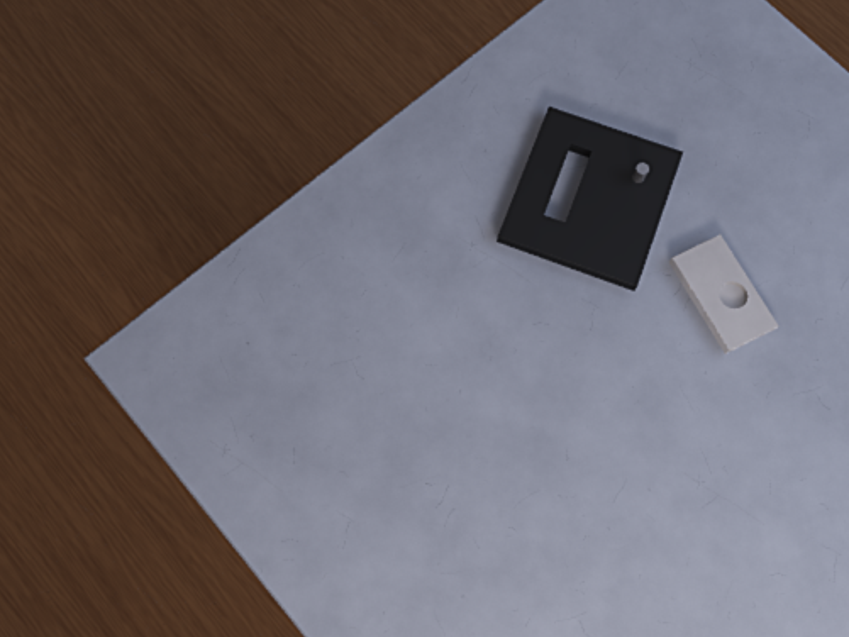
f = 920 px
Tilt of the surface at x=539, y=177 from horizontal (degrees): 0
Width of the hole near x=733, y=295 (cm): 2.6
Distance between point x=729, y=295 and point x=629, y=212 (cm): 11.6
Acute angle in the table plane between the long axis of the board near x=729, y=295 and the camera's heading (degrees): 28
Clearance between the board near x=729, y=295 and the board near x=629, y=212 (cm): 2.1
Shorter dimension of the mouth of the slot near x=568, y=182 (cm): 2.1
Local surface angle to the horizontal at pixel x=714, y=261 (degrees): 0
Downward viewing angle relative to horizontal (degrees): 73
